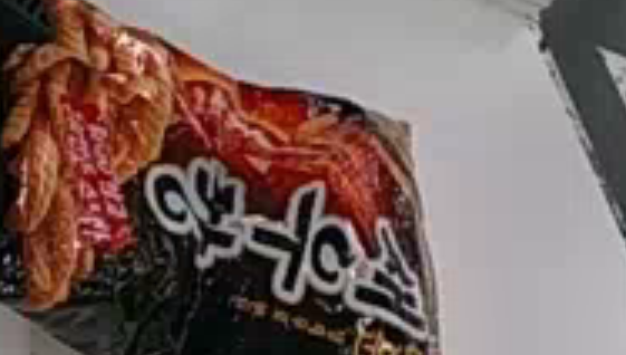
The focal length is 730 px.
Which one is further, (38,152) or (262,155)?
(262,155)

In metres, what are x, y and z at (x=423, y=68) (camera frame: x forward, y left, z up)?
(0.483, -0.072, 0.070)

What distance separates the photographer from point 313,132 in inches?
12.13

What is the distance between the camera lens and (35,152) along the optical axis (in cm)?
20.9

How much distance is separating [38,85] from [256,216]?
90mm

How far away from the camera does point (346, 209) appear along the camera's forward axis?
28.5cm

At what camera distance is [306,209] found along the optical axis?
11.03 inches

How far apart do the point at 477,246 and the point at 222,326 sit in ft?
0.637

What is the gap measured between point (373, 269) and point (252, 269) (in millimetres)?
47

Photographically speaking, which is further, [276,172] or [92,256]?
[276,172]

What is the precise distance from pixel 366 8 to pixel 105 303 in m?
0.317

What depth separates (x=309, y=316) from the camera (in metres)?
0.268

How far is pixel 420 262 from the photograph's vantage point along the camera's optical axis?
0.305m

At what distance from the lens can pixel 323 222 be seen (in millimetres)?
280

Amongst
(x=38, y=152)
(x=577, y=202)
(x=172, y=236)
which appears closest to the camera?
(x=38, y=152)

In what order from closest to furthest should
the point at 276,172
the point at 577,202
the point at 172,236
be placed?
1. the point at 172,236
2. the point at 276,172
3. the point at 577,202

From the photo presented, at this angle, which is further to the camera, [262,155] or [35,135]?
[262,155]

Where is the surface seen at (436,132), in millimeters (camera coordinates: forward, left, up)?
(451, -76, 27)

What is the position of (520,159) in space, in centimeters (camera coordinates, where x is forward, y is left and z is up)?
(48.3, -13.7, 1.2)

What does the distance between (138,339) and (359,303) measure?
0.083m

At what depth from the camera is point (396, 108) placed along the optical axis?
0.443 m

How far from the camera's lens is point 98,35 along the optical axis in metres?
0.257

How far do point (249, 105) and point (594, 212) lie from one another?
292 millimetres
